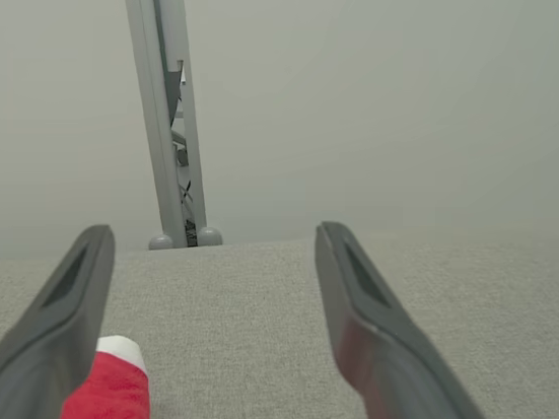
1. Camera-to-spot at 78,7 range? Give it in centimetres. Just the number.
61.5
2. What depth does the camera see the spot at 141,243 at? Give it in centimetres. Just the number.
77.3
3. What depth does the camera see the spot at 403,67 at? Give it in centimetres. Just the number.
70.5
4. Next: the spot at 73,349 or the spot at 345,162, which is closer to the camera?
spot at 73,349
5. Depth reading at the spot at 237,81? Give it in centimetres. Just the number.
69.5
6. Estimate the distance between the camera and the spot at 236,288. Give it in centimetres. Just the number.
40.3
7. Distance between the spot at 73,349 and the spot at 141,243 please
Give it in centimetres. Just the number.
71.8
